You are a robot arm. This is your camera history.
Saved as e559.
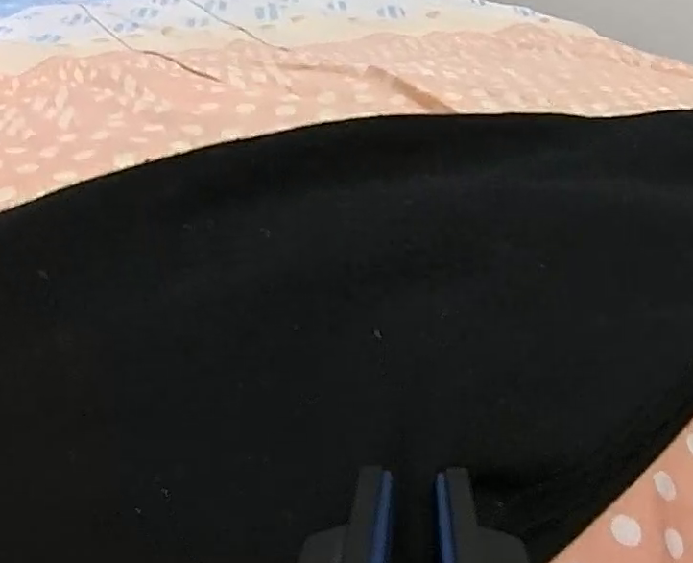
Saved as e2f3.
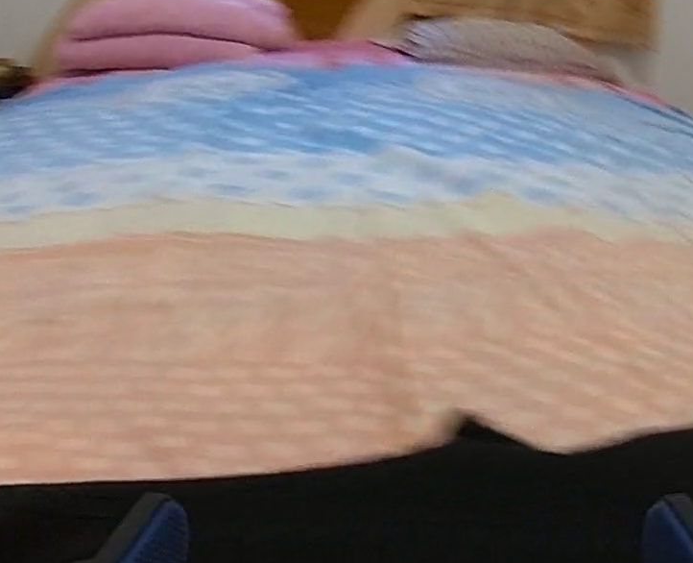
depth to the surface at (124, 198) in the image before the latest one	16.1 centimetres
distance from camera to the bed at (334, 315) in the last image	33.8 centimetres
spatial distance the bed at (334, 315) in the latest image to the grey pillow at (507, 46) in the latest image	141.4 centimetres
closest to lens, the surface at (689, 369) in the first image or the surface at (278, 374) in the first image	the surface at (278, 374) in the first image
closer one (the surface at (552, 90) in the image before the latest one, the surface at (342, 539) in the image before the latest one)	the surface at (342, 539) in the image before the latest one
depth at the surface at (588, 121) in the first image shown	25.4 centimetres
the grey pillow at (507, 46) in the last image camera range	149.9 centimetres
